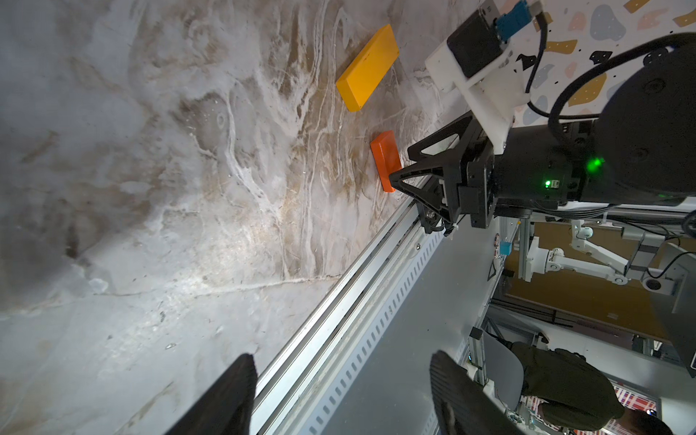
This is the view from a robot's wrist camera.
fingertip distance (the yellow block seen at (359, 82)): 0.223 m
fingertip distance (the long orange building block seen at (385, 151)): 0.225 m
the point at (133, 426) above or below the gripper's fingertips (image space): below
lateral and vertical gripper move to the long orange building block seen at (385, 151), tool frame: right by 0.047 m, up by 0.034 m
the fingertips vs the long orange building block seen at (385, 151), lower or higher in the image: lower
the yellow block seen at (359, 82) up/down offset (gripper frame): up by 0.097 m
